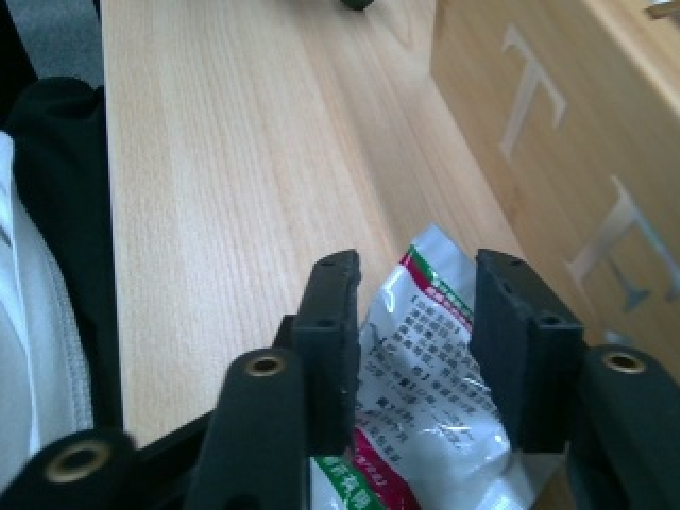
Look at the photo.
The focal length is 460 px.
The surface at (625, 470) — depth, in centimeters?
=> ~4.9 cm.
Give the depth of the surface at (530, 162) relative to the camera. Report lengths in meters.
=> ~0.125 m.
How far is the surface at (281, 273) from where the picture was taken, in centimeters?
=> ~14.8 cm.
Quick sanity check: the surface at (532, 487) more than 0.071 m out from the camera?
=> Yes.
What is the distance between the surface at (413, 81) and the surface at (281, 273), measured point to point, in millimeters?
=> ~95 mm.
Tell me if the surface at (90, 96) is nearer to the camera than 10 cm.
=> No.
